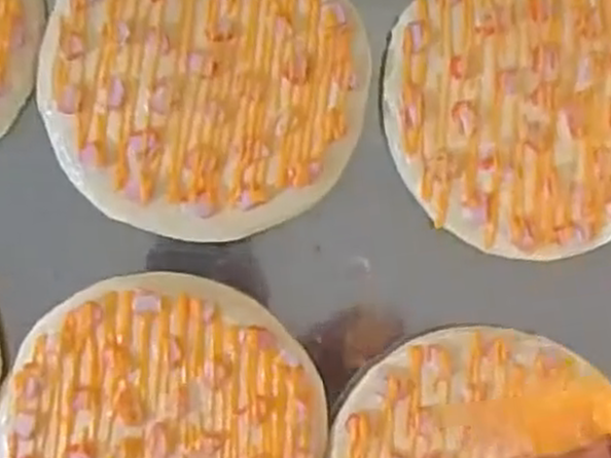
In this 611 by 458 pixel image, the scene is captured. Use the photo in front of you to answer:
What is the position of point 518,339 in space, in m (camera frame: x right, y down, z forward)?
(0.138, 0.072, 0.534)

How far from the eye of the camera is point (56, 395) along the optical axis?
49.5 centimetres

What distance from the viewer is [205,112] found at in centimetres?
50.9

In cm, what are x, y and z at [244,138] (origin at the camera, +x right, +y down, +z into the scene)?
(-3.8, -5.7, 51.4)

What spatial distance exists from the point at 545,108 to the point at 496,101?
0.105 feet

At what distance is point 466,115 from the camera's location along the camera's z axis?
529 mm

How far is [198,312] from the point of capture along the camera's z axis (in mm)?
504

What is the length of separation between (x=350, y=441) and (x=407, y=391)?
0.048 meters

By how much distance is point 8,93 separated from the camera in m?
0.504

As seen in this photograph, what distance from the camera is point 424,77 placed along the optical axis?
529 mm

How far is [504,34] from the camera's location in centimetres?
52.8

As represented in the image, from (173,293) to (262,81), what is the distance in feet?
0.470

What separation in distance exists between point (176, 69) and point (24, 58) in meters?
0.095

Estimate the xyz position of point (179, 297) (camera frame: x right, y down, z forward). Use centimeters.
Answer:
(-7.8, 4.2, 50.6)

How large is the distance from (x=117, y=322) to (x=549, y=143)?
0.977ft

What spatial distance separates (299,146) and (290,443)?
7.35 inches

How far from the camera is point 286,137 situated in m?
0.516

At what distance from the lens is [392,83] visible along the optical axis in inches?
21.04
